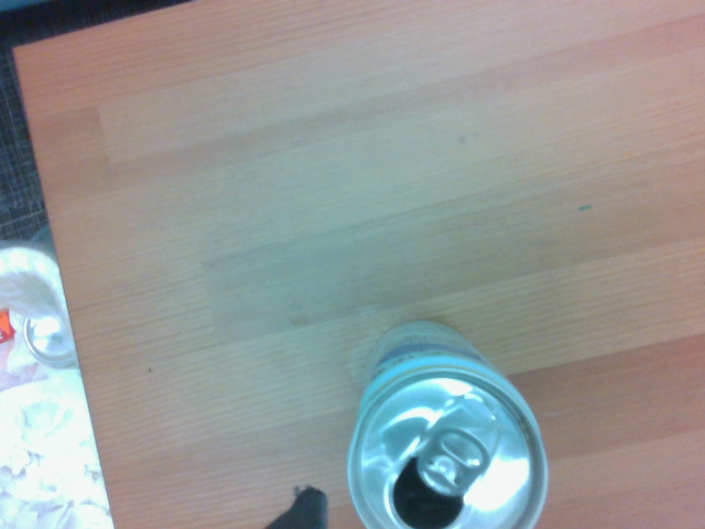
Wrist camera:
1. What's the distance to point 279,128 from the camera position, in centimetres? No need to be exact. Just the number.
33
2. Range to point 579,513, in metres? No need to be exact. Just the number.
0.31
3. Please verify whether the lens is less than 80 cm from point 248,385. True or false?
True.
